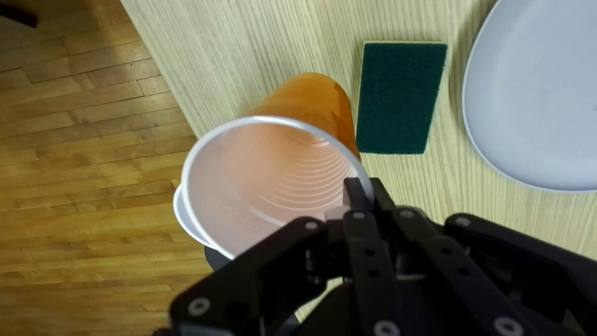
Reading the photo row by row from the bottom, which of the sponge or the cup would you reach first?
The cup.
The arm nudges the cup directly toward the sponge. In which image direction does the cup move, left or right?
Right.
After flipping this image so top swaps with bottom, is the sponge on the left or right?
Right.
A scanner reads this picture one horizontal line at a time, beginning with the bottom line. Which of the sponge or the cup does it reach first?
The cup.
